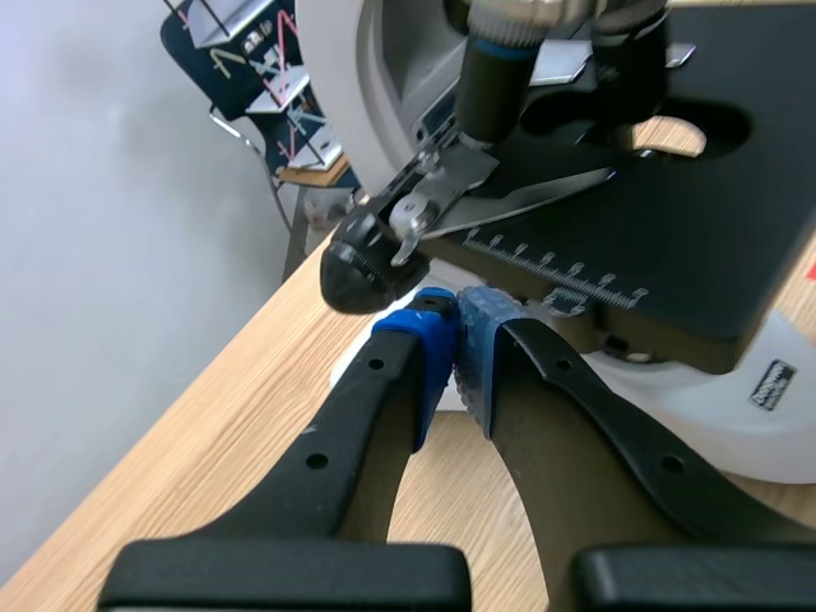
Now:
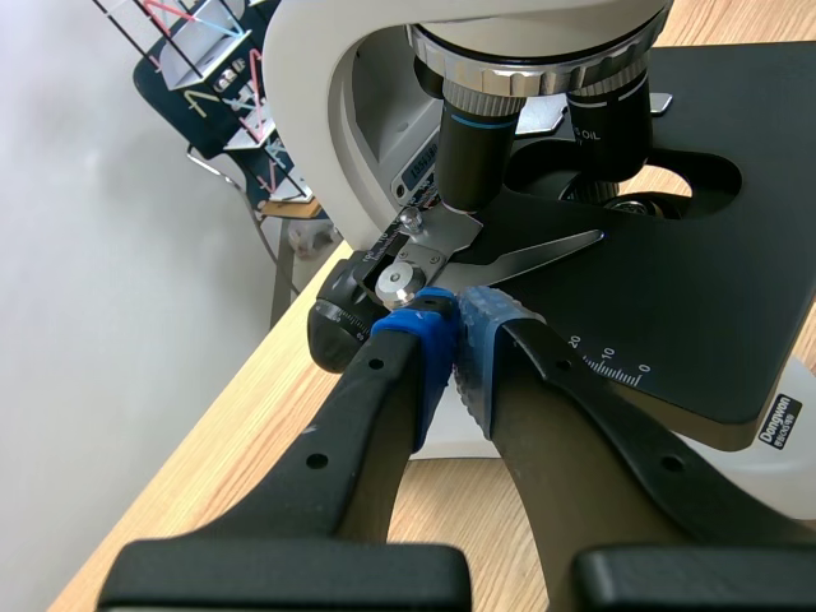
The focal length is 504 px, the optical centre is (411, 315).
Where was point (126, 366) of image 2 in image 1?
[137, 320]
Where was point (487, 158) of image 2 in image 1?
[507, 86]
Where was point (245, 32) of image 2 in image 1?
out of view
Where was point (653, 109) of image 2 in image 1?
[673, 60]
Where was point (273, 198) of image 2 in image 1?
[292, 164]
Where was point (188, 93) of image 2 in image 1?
[213, 52]
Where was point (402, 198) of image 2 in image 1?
[421, 142]
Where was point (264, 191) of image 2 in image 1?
[283, 157]
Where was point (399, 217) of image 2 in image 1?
[417, 155]
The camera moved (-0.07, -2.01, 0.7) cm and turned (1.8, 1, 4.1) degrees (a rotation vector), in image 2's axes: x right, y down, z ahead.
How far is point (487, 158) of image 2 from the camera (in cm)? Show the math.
Match in image 1: (507, 86)
Lens distortion: small
Corrected for the turn = (507, 86) rotated by (-1.8, -1, -4.1) degrees = (481, 100)
Parallax in y = 100 - 158 = -58 px
Pixels from centre = 100 - 315 = -215 px
Depth = (focal length * move down - pixels from centre * move ahead) / parallax = (504 * (-2.01) - (-215) * 0.7) / (-58) = (-1013.04 - (-150.5)) / (-58) = -862.54 / (-58) = 14.9 cm
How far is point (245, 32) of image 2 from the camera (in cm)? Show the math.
Match in image 1: out of view, so can't triangulate
Estimated depth: about 101.6 cm
